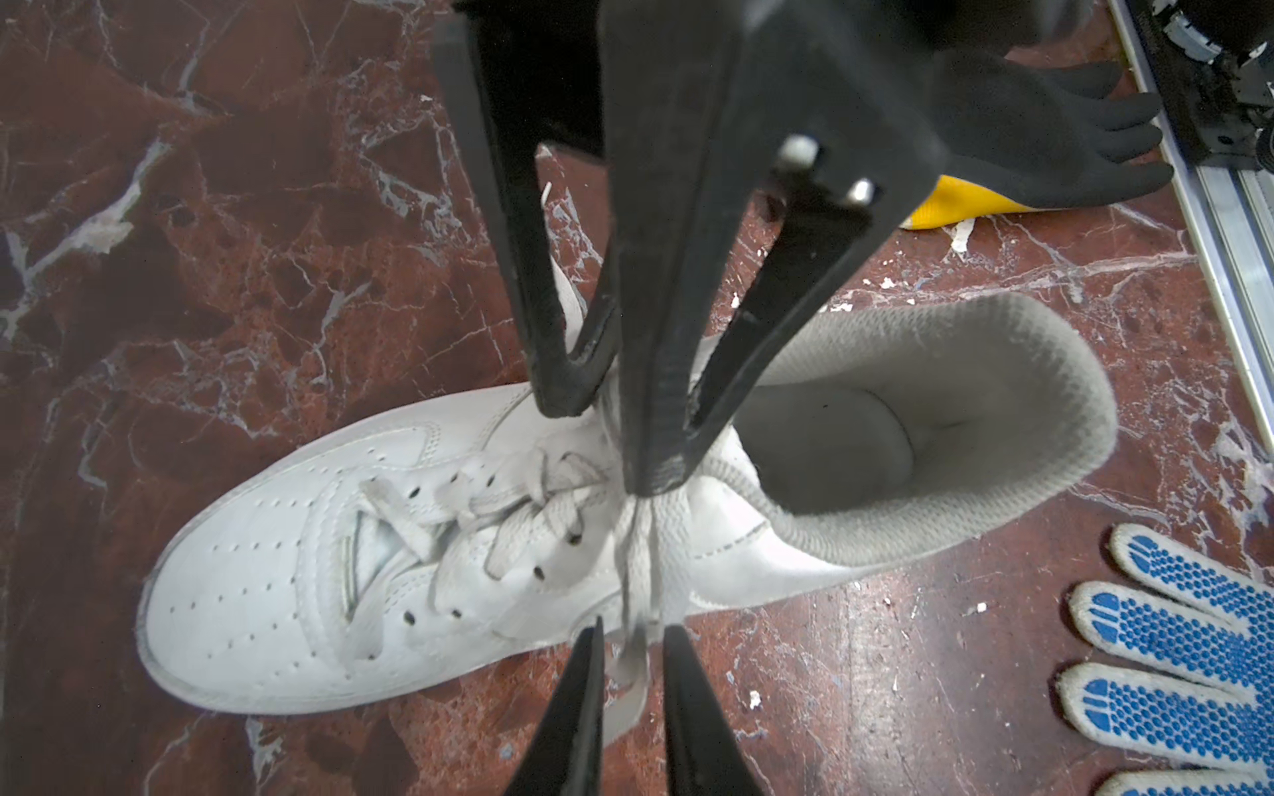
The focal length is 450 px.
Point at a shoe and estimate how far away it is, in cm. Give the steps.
Pixel: (426, 548)
Opposite edges: (140, 608), (1110, 393)
Apparent span = √((1110 - 140)² + (608 - 393)²) = 994 px
Real span ≈ 27.0 cm
Distance from the camera = focal length × real span / apparent span = 450 × 27.0 / 994 = 12.2 cm
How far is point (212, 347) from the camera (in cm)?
20.7
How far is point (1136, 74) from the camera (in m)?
0.305
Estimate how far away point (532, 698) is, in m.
0.182
